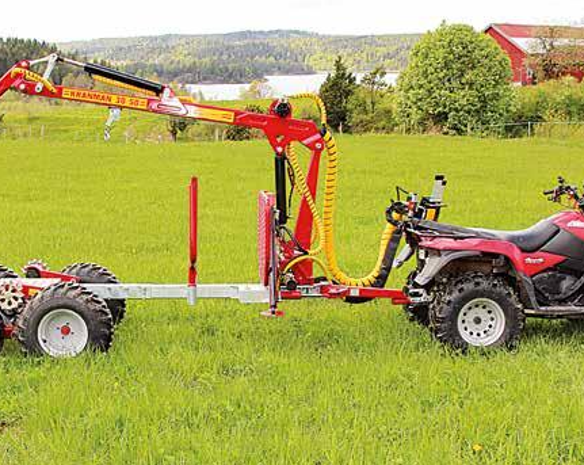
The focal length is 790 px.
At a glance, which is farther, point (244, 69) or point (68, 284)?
point (244, 69)

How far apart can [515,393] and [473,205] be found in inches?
424

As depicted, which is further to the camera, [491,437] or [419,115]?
[419,115]

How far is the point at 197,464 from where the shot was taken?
15.8ft

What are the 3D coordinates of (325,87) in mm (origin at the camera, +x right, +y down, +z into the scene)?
(2165, -9293, 50402)

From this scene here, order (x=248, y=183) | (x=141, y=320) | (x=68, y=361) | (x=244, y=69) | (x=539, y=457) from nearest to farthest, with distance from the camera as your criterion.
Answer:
1. (x=539, y=457)
2. (x=68, y=361)
3. (x=141, y=320)
4. (x=248, y=183)
5. (x=244, y=69)

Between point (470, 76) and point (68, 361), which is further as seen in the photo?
point (470, 76)

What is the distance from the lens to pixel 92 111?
66.8 metres

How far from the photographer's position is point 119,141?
38870mm

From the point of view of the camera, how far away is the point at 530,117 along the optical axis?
154 feet

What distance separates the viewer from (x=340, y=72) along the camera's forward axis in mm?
50155

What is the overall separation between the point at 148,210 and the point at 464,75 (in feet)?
110

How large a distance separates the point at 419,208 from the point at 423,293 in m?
0.80

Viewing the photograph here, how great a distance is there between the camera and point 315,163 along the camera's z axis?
7.08 m

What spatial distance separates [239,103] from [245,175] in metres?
36.7

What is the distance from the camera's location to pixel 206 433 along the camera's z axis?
5183 millimetres

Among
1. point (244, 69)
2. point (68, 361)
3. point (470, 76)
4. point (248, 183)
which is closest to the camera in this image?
point (68, 361)

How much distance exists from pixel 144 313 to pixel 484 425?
410 cm

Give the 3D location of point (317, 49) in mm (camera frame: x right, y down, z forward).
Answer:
(2472, -17617, 75643)

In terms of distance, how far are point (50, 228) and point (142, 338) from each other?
6967mm

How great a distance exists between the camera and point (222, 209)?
53.1 ft

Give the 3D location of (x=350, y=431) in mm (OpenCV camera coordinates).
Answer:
(380, 1302, 5201)

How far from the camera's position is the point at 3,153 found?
2900 cm
